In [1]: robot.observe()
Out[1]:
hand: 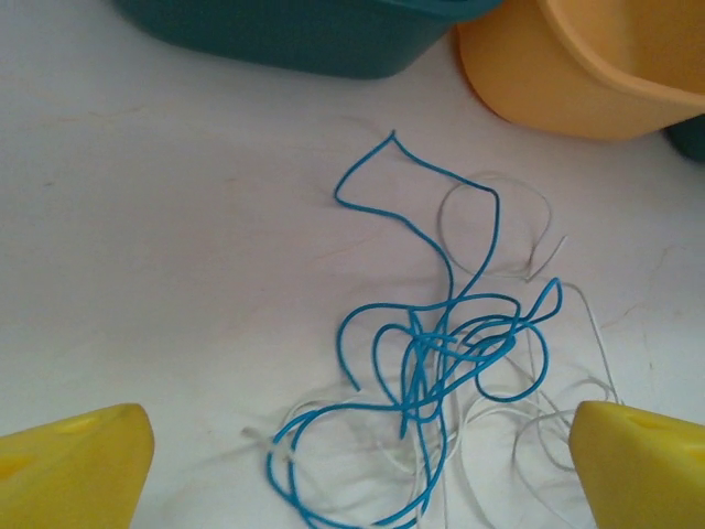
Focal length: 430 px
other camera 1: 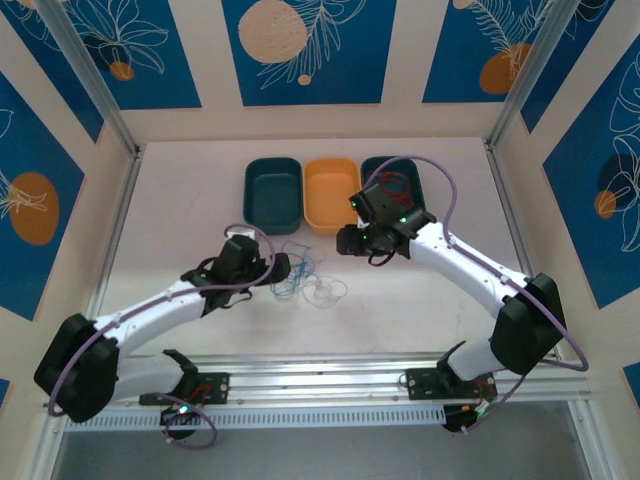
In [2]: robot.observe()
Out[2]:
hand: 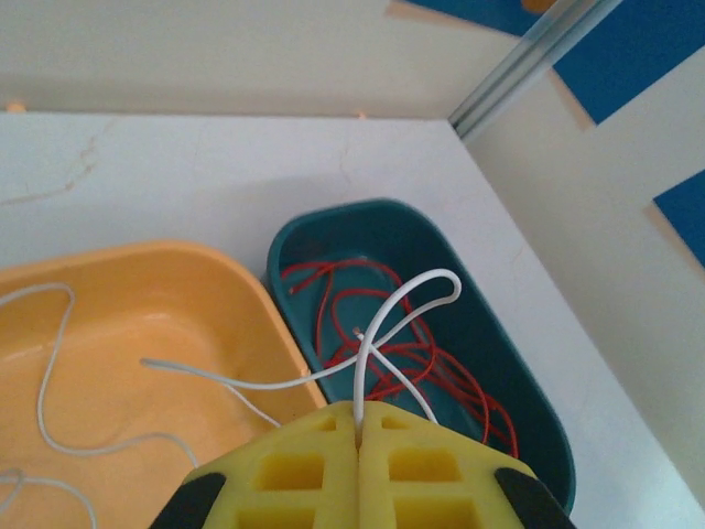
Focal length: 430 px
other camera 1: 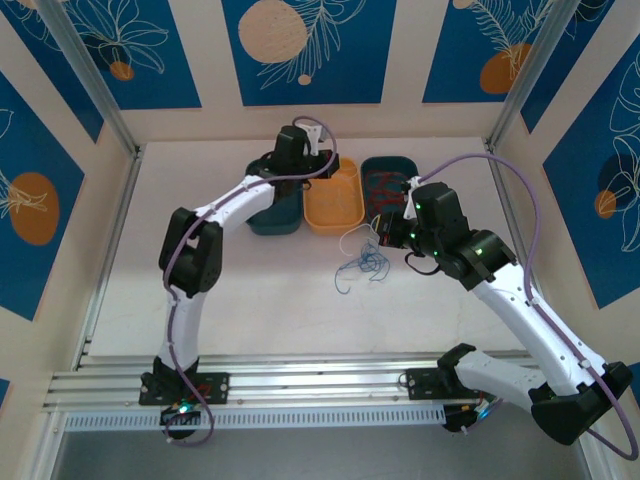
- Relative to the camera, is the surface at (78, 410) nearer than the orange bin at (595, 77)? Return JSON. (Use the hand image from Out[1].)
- {"value": true}
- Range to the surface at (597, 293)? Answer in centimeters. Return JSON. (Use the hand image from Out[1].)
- {"value_cm": 24.1}
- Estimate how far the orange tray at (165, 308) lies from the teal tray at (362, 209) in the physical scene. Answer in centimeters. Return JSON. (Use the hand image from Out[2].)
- {"value_cm": 14.4}
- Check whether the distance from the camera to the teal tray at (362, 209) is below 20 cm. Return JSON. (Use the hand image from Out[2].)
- {"value": false}
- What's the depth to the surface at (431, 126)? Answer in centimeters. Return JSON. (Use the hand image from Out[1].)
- {"value_cm": 21.3}
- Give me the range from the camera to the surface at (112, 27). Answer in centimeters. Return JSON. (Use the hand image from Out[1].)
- {"value_cm": 16.1}
